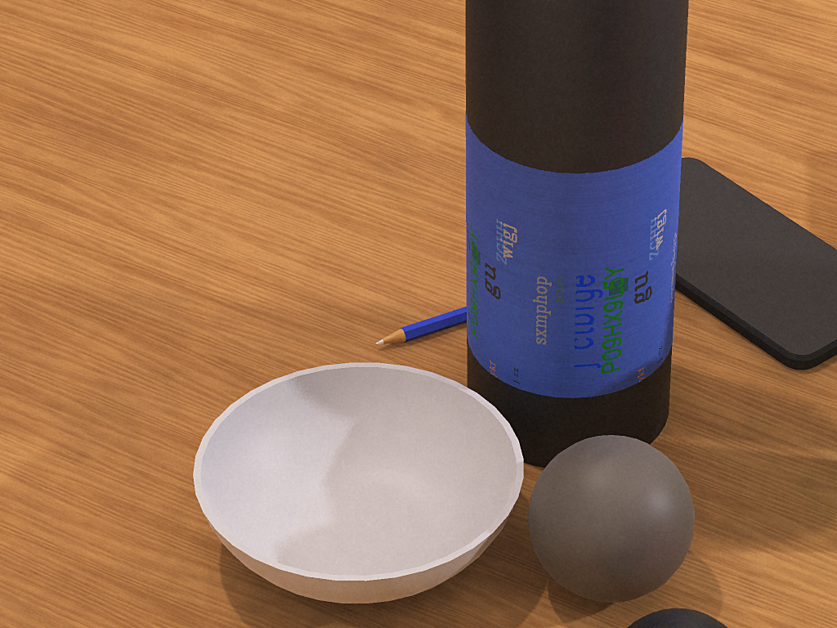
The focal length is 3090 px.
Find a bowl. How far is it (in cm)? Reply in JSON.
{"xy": [359, 480], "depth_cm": 130.0}
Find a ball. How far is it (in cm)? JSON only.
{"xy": [610, 518], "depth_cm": 120.3}
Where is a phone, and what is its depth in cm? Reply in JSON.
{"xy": [755, 269], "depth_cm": 140.4}
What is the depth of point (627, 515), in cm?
120.3
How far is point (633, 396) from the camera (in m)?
1.29
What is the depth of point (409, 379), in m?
1.30
